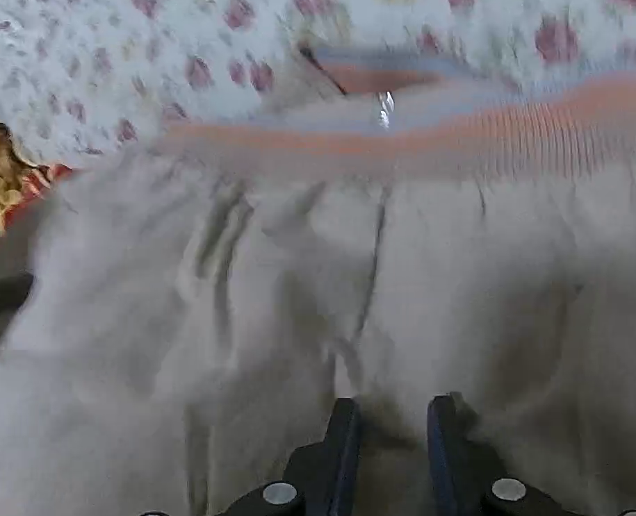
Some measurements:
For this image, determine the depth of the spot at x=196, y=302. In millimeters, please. 156 millimeters
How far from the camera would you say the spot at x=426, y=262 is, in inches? 5.6 inches
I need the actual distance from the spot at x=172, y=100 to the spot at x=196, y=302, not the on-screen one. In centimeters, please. 24.5 centimeters
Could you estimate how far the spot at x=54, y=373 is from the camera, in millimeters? 154 millimeters
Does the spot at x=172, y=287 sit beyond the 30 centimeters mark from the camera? no
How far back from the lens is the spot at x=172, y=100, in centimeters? 33.3 centimeters
